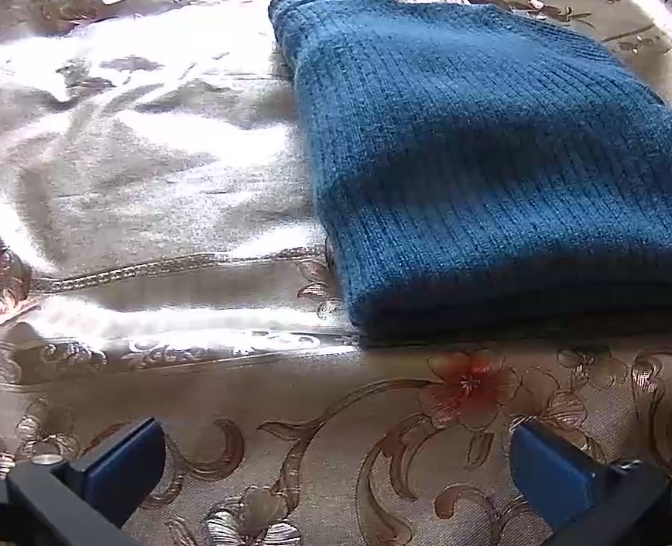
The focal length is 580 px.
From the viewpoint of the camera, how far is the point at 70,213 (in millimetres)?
249

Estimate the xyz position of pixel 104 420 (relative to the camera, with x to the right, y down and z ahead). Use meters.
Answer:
(-0.076, 0.048, 0.173)

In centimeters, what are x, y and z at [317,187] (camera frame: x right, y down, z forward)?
(-0.7, -3.2, 21.4)

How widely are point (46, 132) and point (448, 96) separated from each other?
21.9 centimetres

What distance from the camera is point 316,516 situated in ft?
0.51

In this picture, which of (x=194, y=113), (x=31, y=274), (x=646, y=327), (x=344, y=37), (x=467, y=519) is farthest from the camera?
(x=194, y=113)

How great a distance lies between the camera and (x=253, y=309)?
20.8 cm

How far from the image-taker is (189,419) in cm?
17.3

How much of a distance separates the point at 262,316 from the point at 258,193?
7.0 cm

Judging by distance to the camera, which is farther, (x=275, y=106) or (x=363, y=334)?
(x=275, y=106)

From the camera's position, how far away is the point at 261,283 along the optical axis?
218 millimetres

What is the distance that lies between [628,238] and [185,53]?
282mm

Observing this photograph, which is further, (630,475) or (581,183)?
(581,183)

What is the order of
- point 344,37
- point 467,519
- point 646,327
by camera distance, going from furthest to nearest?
point 344,37
point 646,327
point 467,519

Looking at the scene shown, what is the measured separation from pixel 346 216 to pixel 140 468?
0.372 ft

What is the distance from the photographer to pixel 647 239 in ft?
0.62

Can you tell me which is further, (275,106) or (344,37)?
(275,106)

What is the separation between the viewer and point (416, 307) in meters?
0.18

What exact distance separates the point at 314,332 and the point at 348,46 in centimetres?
13.8

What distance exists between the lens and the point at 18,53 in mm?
353

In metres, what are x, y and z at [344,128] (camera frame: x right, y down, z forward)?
(0.003, -0.056, 0.219)

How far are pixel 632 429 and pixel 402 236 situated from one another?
0.10 meters

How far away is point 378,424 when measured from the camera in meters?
0.17
